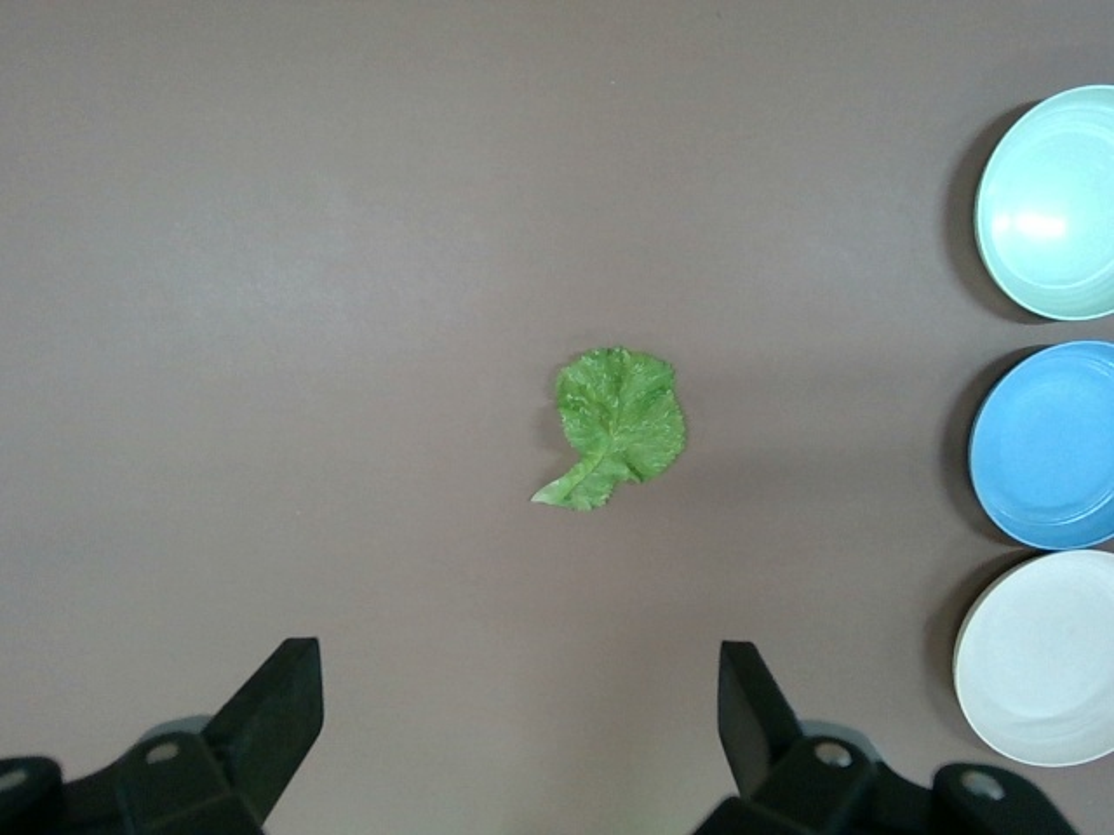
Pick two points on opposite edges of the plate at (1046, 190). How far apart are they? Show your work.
Physical size ≈ 18.5 cm
Edges: (1044, 101), (1044, 315)
Size in the image = 315 − 101 = 214 px
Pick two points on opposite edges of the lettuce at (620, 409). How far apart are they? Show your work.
Physical size ≈ 14.3 cm
Edges: (601, 505), (633, 351)
Size in the image = √((633 − 601)² + (505 − 351)²) = 157 px
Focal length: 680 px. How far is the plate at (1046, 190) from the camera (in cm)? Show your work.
Depth = focal length × physical size ÷ size in the image = 680 × 18.5 ÷ 214 = 58.8 cm
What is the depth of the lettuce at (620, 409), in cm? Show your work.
Depth = focal length × physical size ÷ size in the image = 680 × 14.3 ÷ 157 = 61.9 cm
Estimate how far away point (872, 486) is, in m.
0.645
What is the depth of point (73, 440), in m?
0.601
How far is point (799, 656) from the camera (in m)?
0.668
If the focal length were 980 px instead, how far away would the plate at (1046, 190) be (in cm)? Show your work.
Depth = focal length × physical size ÷ size in the image = 980 × 18.5 ÷ 214 = 84.7 cm
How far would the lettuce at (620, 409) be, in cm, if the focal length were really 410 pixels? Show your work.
Depth = focal length × physical size ÷ size in the image = 410 × 14.3 ÷ 157 = 37.3 cm
